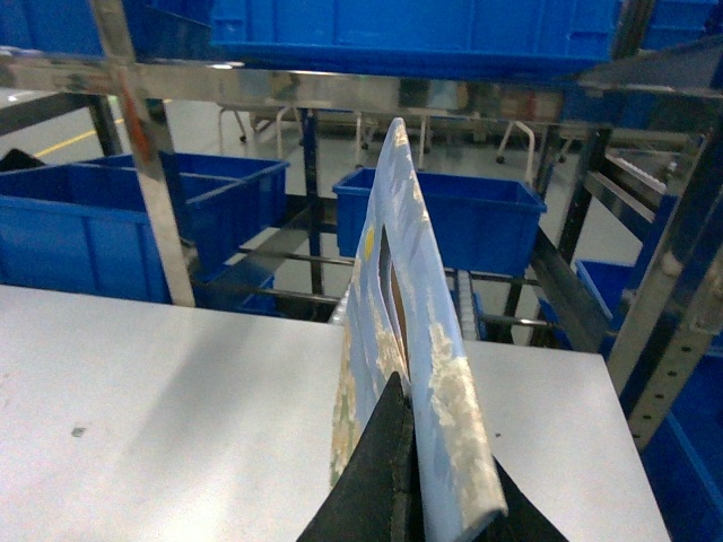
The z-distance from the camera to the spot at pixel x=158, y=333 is 63.0 cm.
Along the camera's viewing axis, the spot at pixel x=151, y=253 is 73.2 cm out.
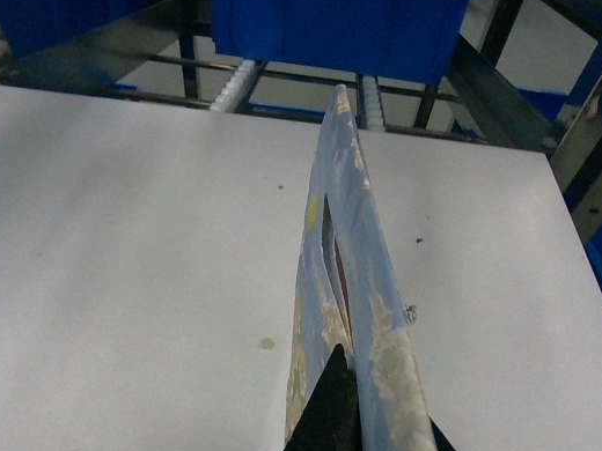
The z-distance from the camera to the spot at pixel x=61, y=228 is 36.7 cm.
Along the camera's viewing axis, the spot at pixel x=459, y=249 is 38.2 cm out.
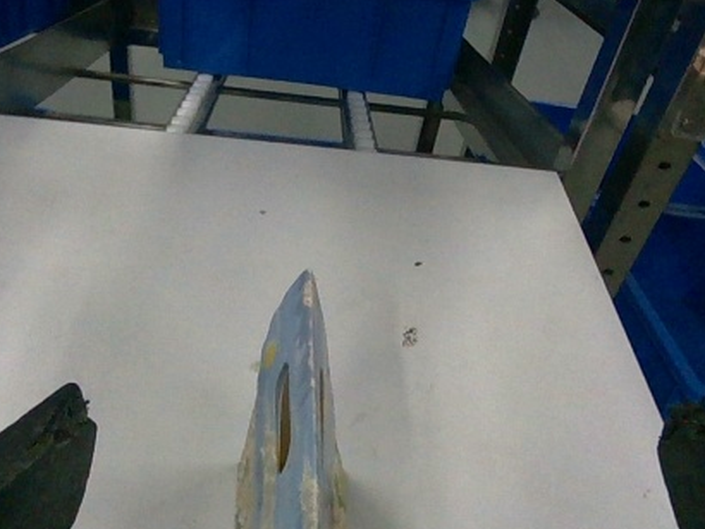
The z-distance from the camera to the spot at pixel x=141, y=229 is 51.3 cm.
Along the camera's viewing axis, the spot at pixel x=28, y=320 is 43.0 cm out.
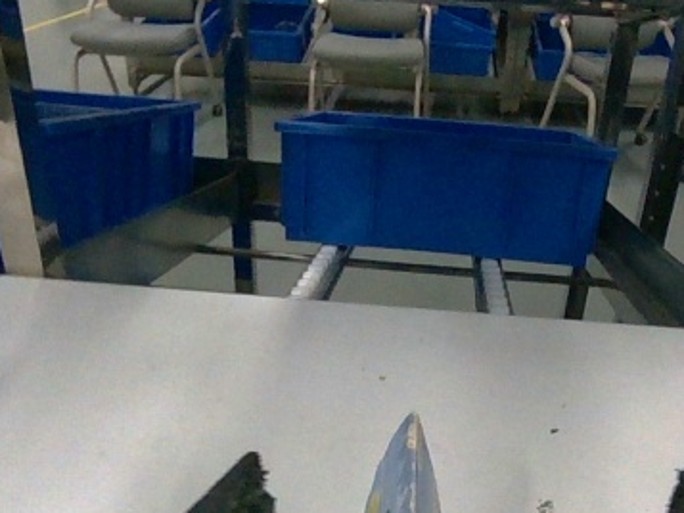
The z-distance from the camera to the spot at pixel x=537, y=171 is 100.9 cm.
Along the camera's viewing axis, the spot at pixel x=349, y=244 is 108.6 cm out.
